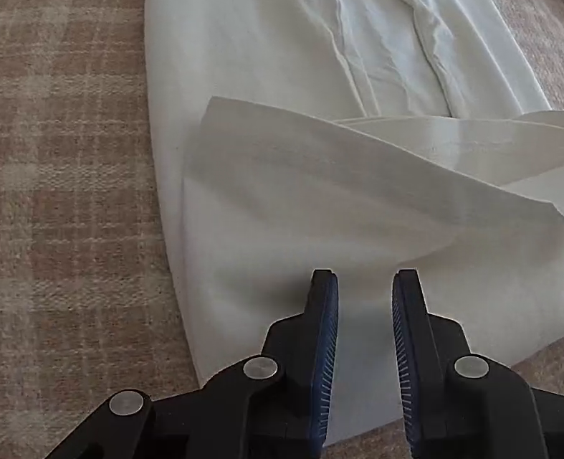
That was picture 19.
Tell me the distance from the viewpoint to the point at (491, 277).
6.1 inches
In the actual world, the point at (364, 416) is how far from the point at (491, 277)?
2.9 inches
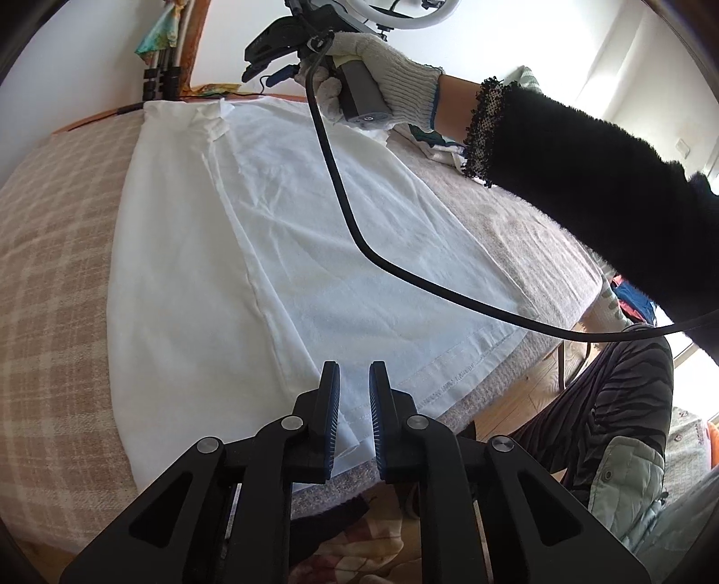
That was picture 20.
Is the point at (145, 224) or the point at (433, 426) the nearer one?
the point at (433, 426)
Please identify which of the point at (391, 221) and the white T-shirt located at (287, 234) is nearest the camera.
the white T-shirt located at (287, 234)
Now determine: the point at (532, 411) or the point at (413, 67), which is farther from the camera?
the point at (532, 411)
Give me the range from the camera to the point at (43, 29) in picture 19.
6.1 inches
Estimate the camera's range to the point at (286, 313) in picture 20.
5.9 inches
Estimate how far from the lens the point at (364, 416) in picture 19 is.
5.3 inches
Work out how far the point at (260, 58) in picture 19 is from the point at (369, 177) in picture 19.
2.9 inches
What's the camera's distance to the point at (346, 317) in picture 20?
6.4 inches
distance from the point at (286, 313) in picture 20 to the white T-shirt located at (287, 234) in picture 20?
2.6 inches
